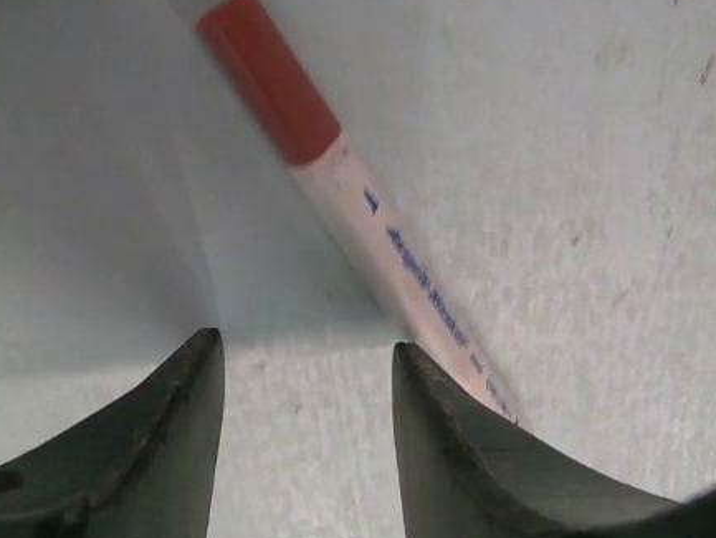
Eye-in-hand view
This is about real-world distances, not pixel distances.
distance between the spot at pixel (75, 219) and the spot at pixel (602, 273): 11.3 cm
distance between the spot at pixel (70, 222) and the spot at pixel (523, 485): 9.9 cm
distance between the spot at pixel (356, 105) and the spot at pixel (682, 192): 7.5 cm
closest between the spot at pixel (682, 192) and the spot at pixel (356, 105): the spot at pixel (356, 105)
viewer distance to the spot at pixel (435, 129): 14.1 cm
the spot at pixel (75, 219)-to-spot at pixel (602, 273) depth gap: 2.7 cm
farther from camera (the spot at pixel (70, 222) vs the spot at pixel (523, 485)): the spot at pixel (70, 222)
